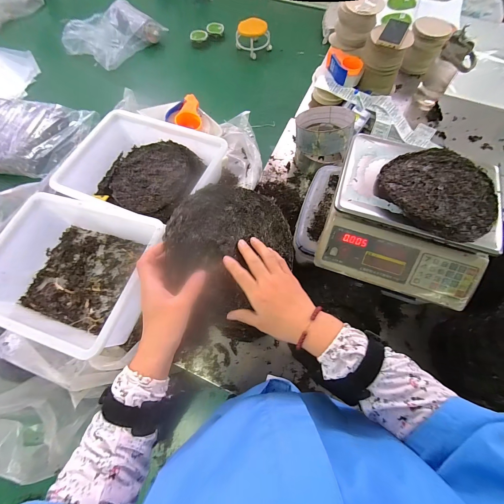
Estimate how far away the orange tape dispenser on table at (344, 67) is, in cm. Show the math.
Opposite edges: (325, 57), (362, 72)
Actual span ≈ 15.7 cm
Apparent span = √((362 - 325)² + (72 - 57)²) = 40 px
Focal length ≈ 250 px
Distance = focal length × actual span / apparent span = 250 × 15.7 / 40 = 98.1 cm
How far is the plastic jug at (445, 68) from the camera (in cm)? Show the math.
Opposite edges: (470, 39), (423, 111)
Actual span ≈ 33.4 cm
Apparent span = √((470 - 423)² + (111 - 39)²) = 86 px
Distance = focal length × actual span / apparent span = 250 × 33.4 / 86 = 97.1 cm
